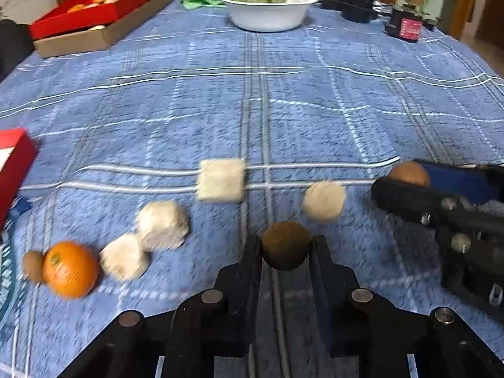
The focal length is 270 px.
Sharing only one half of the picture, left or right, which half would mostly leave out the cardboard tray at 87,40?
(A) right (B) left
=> (A) right
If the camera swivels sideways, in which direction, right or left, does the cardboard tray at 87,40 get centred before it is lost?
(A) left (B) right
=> (A) left
